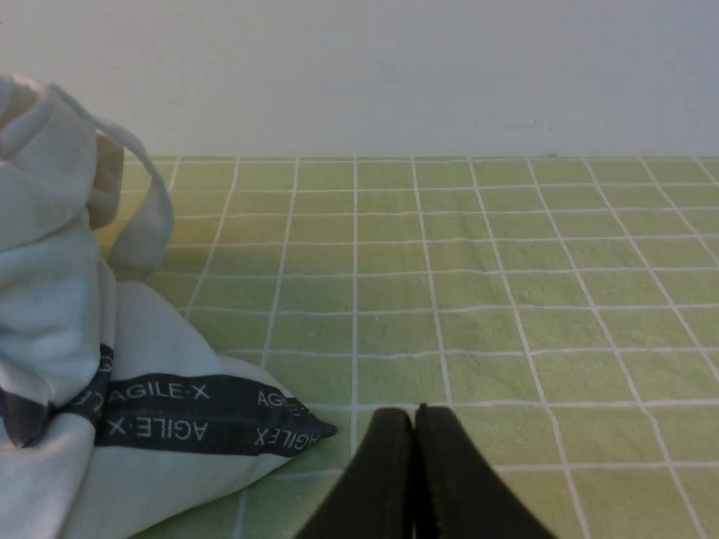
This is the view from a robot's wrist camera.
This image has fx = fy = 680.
Estimate depth: the surface at [309, 448]. Give it in inches. Answer in a sentence.

The z-distance from the camera to the surface at [309, 448] is 12.4 in.

Estimate depth: the surface at [244, 79]. Give it in inches. Answer in a sentence.

The z-distance from the camera to the surface at [244, 79] is 20.5 in.

Estimate depth: the surface at [208, 223]. Give it in inches. Answer in a sentence.

The z-distance from the camera to the surface at [208, 223] is 18.6 in.

Estimate depth: the surface at [422, 252]. Give it in inches. Answer in a sentence.

The z-distance from the camera to the surface at [422, 252] is 17.3 in.

Estimate depth: the surface at [637, 236]. Give it in inches. Answer in a sentence.

The z-distance from the camera to the surface at [637, 236] is 17.8 in.

Estimate depth: the surface at [469, 207]. Give it in inches. Answer in a sentence.

The z-distance from the camera to the surface at [469, 207] is 19.1 in.

How far does the surface at [78, 442] lie from the point of view of this shot, in inches? Answer in a sentence.

Looking through the camera, the surface at [78, 442] is about 9.1 in away.

